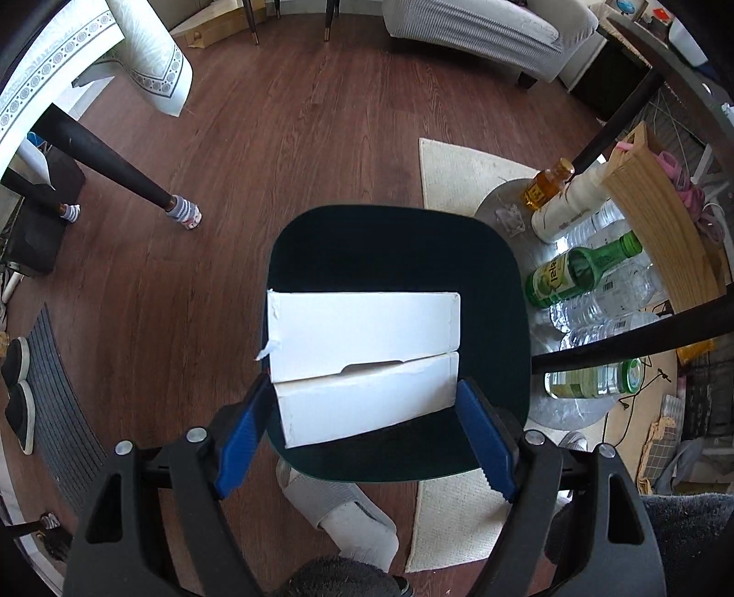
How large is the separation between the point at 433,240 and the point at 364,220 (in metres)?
0.079

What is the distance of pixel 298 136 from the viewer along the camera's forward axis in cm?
59.0

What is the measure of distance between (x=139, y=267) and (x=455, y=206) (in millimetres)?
723

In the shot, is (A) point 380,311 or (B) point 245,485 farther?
(B) point 245,485

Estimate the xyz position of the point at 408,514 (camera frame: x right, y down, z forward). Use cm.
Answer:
(8.2, 39.4, 41.9)

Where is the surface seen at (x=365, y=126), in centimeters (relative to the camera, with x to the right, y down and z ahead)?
(0.2, -45.1, 61.4)

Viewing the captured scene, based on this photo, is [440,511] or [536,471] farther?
[440,511]

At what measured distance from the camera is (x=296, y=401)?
90 millimetres

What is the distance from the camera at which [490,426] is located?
79mm

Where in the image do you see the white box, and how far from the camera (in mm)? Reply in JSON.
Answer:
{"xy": [365, 358], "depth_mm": 102}

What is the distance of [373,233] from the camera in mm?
270

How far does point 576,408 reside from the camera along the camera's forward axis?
0.361m

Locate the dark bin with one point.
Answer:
[390,252]

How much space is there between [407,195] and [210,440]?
58.9 centimetres

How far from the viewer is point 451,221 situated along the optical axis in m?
0.244

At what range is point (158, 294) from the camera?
1.544 feet

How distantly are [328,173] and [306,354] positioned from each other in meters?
0.565

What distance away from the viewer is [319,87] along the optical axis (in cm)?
64.7

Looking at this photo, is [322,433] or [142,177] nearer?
[322,433]
